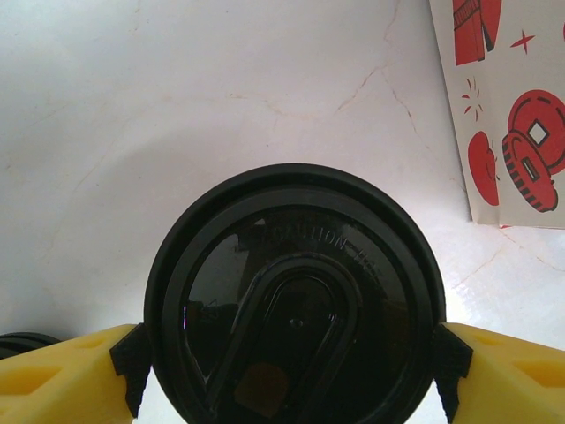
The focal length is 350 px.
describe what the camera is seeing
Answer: A black plastic cup lid sits between two yellow gripper fingers over a white marbled surface, with a pale item printed with red coin designs at the top right and part of another black object at the left edge.
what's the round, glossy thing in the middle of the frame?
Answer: It's a black plastic lid, the kind that goes on a takeout cup.
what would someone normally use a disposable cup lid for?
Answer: It covers a drink so it doesn't spill and helps keep it warm.
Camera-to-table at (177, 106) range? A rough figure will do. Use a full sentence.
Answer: From where the picture was taken, the table at (177, 106) is about 216 millimetres away.
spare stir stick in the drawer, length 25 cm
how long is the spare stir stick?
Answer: The spare stir stick is 25 cm long.
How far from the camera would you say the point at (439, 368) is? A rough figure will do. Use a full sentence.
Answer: From the lens, the point at (439, 368) is about 89 millimetres away.
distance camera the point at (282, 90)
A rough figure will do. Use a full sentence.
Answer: Relative to the camera, the point at (282, 90) sits at a depth of 216 millimetres.
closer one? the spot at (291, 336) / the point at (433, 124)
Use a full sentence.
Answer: For the spot at (291, 336) versus the point at (433, 124), closer to the camera is the spot at (291, 336).
